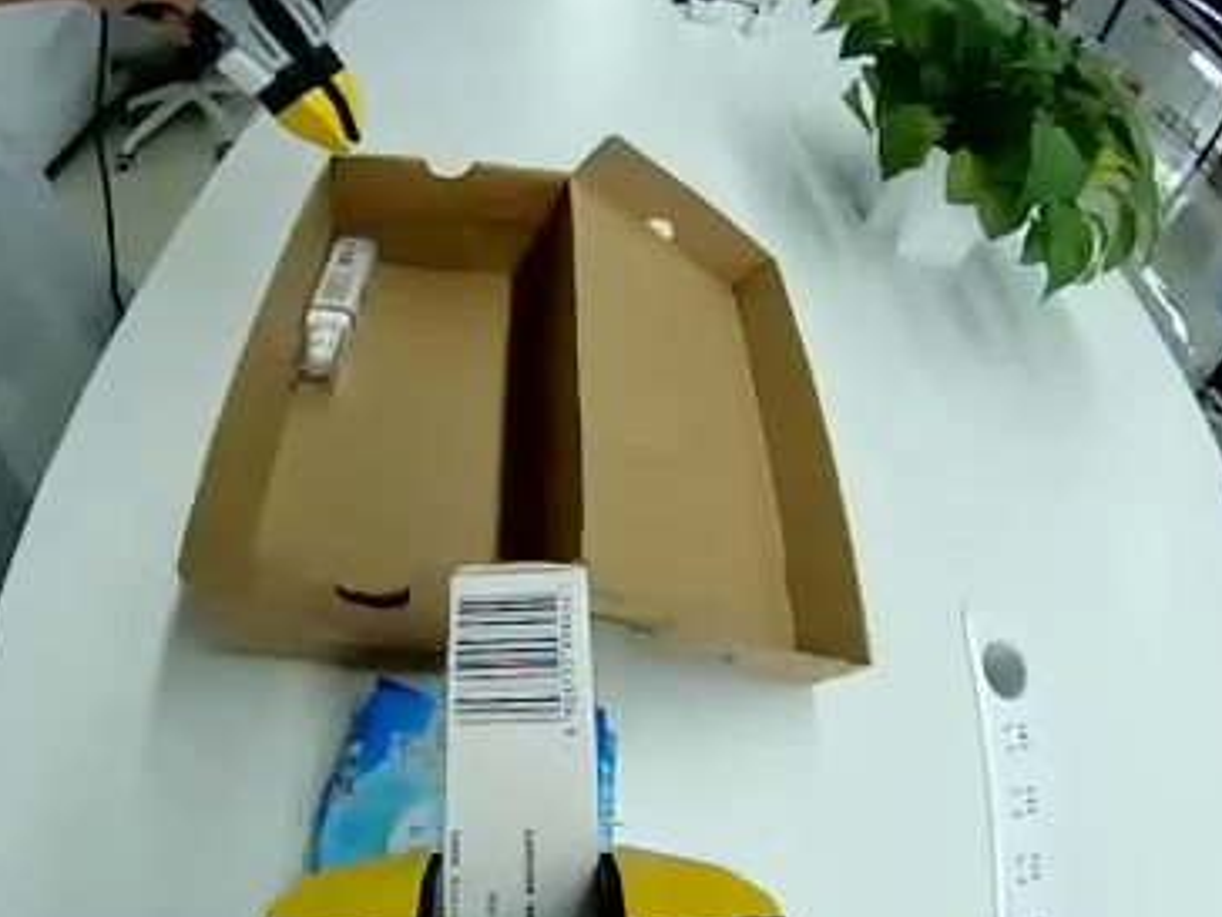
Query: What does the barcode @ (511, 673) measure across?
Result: About 23 millimetres
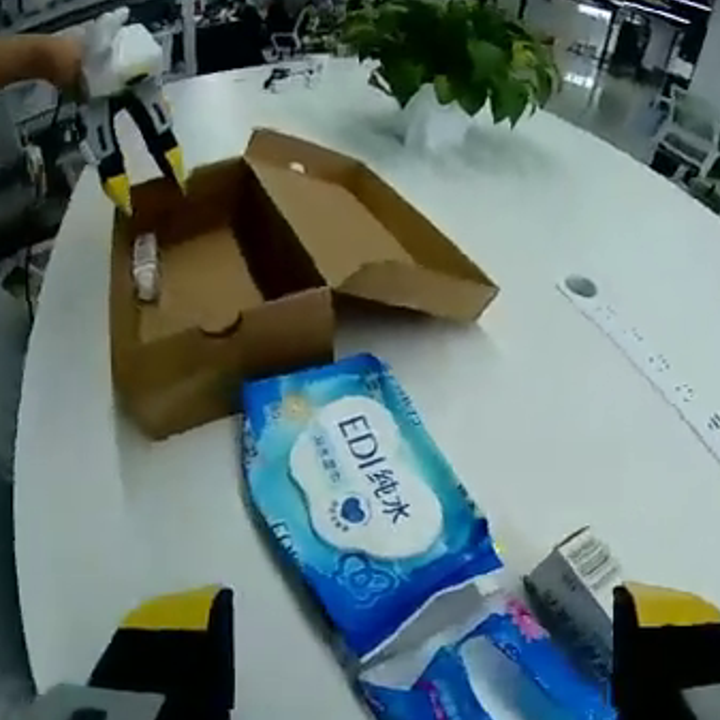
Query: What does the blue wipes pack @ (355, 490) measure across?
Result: About 112 millimetres
